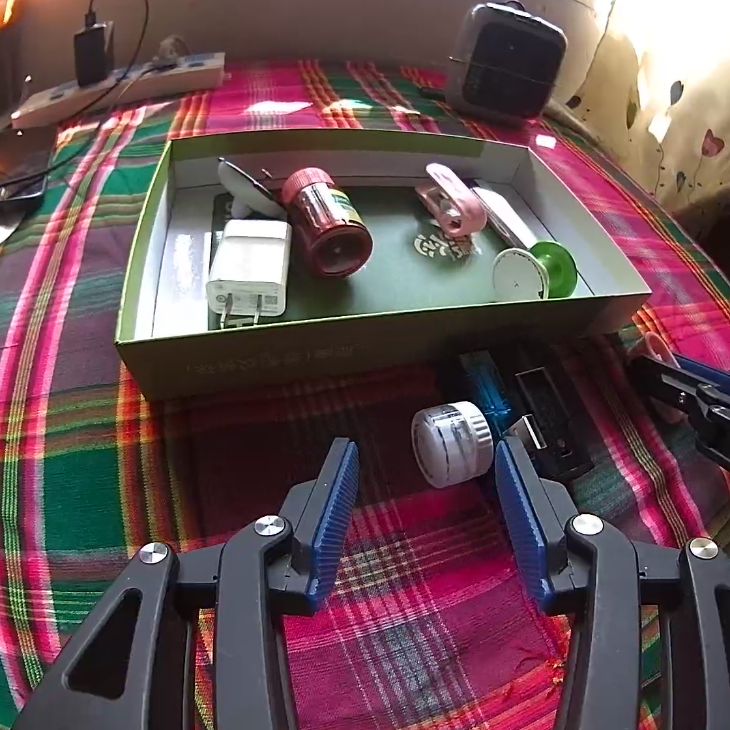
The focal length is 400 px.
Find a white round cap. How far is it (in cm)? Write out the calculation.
Pixel: (455, 443)
Edge pixels: (442, 405), (462, 482)
Span in the image = √((462 - 442)² + (482 - 405)²) = 80 px
Physical span ≈ 2.7 cm
Depth = focal length · physical span / span in the image = 400 · 2.7 / 80 = 13.5 cm
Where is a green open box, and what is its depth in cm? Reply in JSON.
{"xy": [243, 358], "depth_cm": 12.3}
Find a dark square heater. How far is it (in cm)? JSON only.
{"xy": [510, 65], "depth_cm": 33.6}
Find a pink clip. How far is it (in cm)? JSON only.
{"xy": [452, 208], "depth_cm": 22.6}
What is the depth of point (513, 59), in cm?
33.0
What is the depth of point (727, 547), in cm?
14.4
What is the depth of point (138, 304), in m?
0.123
